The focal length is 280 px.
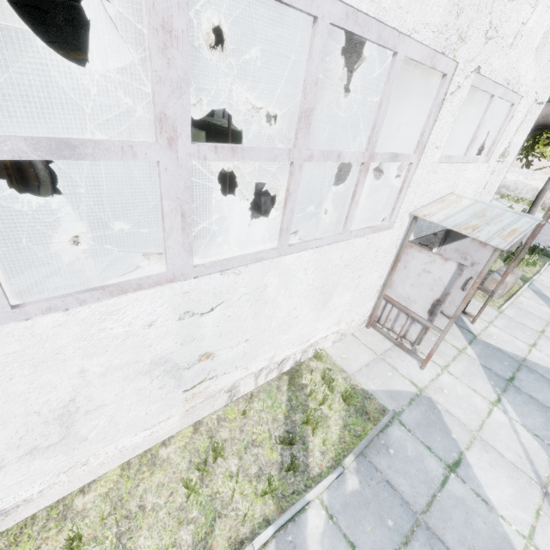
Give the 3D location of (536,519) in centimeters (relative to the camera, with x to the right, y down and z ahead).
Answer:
(367, 343, 386)

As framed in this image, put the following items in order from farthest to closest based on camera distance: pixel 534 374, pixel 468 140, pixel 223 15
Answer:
pixel 223 15
pixel 534 374
pixel 468 140

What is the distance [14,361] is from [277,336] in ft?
10.4

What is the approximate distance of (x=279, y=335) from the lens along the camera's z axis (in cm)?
457

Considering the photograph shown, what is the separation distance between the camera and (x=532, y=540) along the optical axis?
3.65 metres

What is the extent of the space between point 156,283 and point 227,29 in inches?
646

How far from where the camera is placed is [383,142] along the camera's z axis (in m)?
9.97

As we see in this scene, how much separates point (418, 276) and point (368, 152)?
3339mm

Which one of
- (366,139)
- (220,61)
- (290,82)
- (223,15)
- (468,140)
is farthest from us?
(220,61)

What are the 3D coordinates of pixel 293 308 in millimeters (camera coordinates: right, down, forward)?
(296, 530, 4402)

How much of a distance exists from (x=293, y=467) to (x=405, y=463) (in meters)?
1.80

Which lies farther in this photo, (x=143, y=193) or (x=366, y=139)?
(x=143, y=193)

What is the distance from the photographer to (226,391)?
4.43m

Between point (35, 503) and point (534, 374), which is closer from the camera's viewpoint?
point (35, 503)

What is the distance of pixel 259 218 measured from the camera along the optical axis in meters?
11.7

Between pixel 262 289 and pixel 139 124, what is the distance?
9.02 meters

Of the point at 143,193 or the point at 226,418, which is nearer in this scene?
the point at 226,418

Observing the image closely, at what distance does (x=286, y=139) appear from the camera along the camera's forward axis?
466 inches

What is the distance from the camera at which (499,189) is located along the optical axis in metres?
25.3

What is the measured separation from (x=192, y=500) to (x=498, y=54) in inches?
310

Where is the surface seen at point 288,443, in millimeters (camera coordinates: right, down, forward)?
(202, 2567, 4180)

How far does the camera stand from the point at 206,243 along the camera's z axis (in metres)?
9.16

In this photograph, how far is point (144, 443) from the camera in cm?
380
